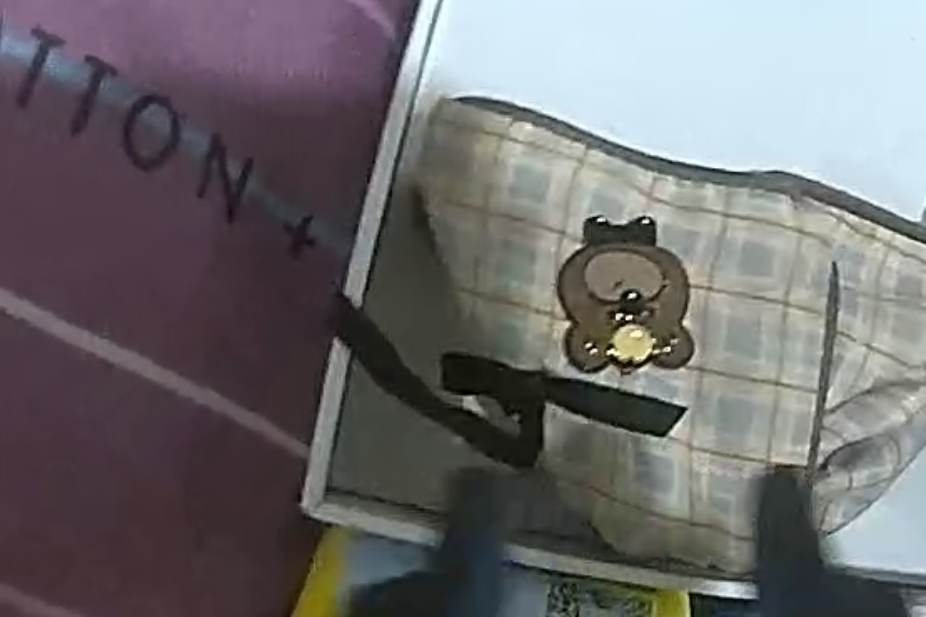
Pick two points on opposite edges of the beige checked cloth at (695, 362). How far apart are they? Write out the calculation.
Real size: about 7.0 cm
Edges: (646, 556), (743, 176)
Size in the image = sqrt((743 - 646)^2 + (556 - 176)^2) = 392 px
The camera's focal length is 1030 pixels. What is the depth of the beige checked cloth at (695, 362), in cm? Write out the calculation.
Distance = focal length * real size / size in the image = 1030 * 7.0 / 392 = 18.4 cm
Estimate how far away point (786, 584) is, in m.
0.100
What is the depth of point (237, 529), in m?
0.167
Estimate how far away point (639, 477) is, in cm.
16.9
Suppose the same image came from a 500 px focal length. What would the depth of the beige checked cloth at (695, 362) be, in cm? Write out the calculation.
Distance = focal length * real size / size in the image = 500 * 7.0 / 392 = 8.9 cm
